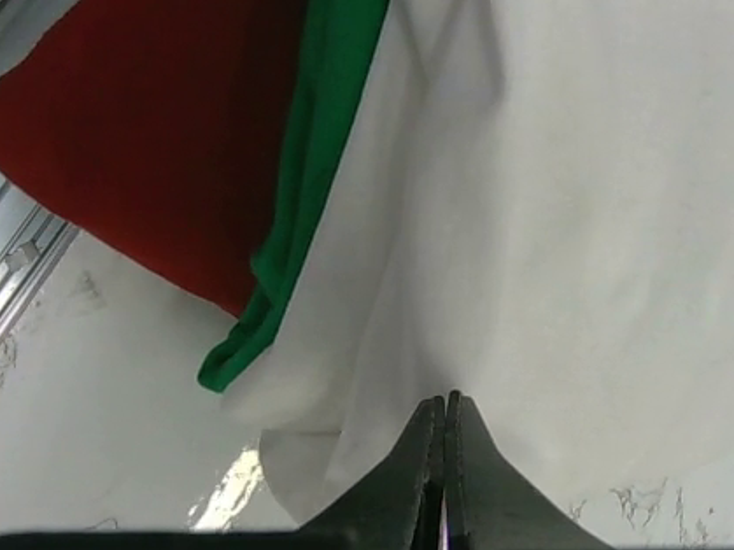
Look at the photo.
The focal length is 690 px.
Given point (606, 13) and point (191, 484), the farther one from the lens is point (191, 484).
Given point (340, 505) and point (41, 21), the farther one from the lens is point (41, 21).
Point (204, 170) appears at a camera distance of 19 cm.
From the look of it, point (167, 209) is 19 cm from the camera.
The distance from the camera to point (698, 223) comes out to 18 cm.
